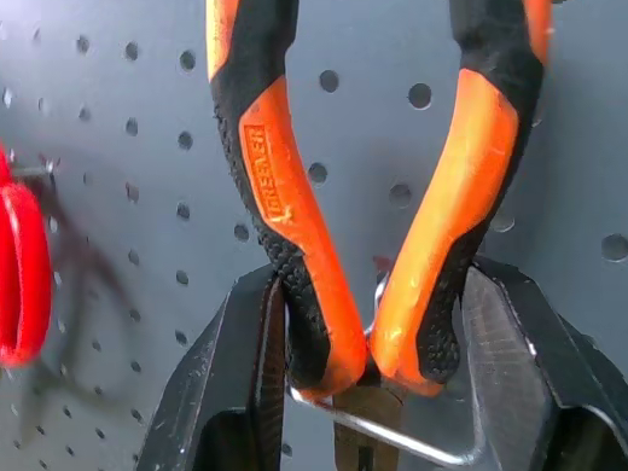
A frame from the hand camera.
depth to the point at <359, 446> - 10.1cm
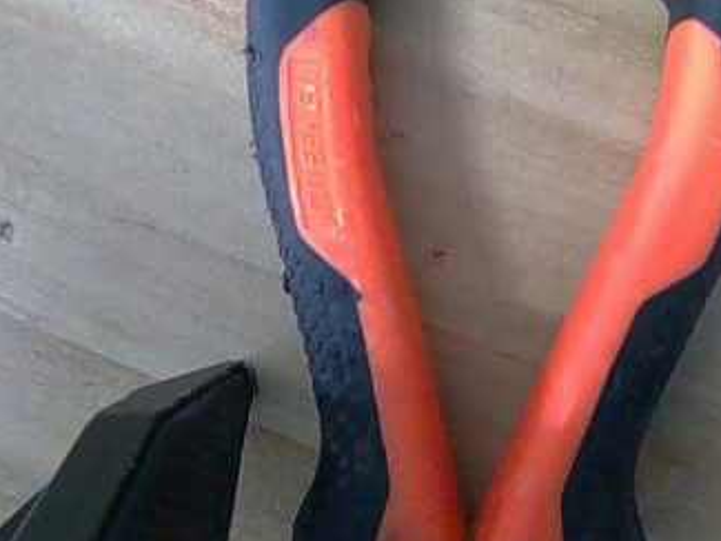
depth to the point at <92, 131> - 10.9cm
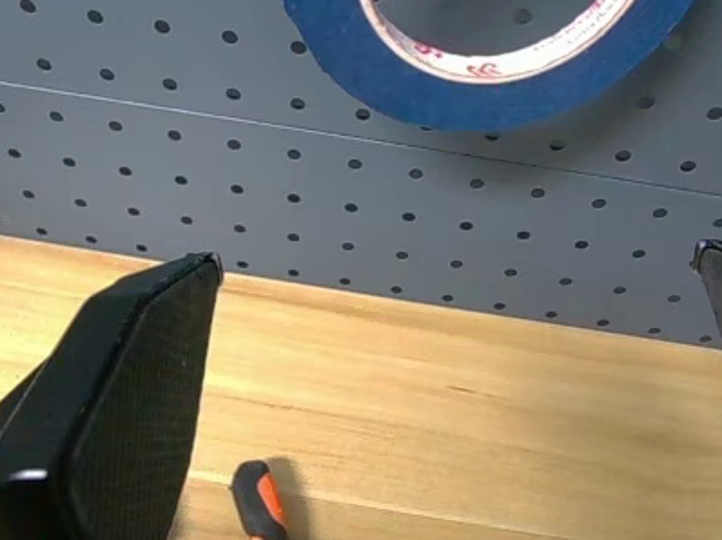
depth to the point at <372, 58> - 18.0cm
